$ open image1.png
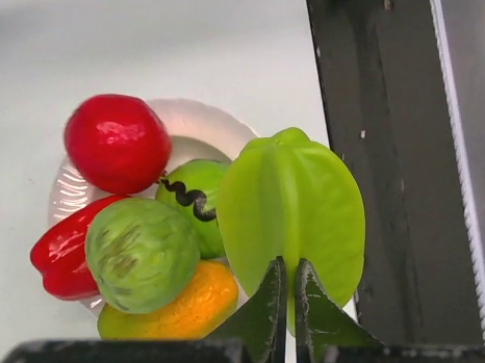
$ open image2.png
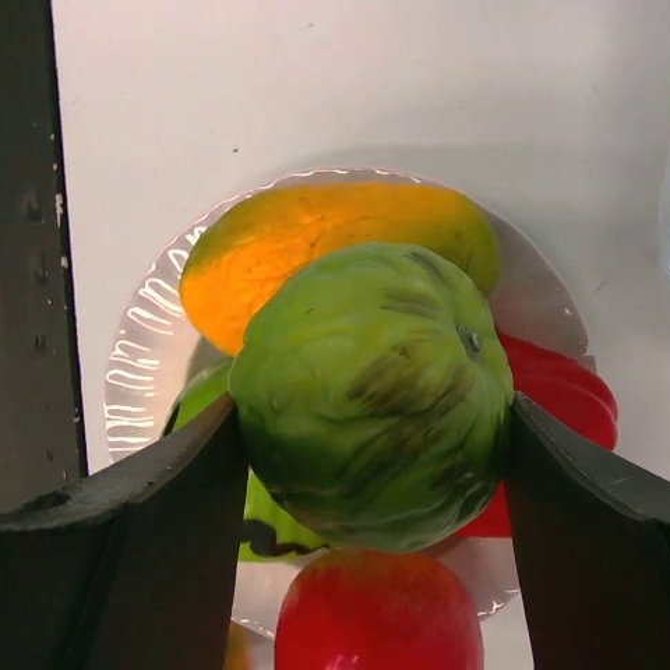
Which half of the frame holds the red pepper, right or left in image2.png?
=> Right.
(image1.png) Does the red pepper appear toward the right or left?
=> Left.
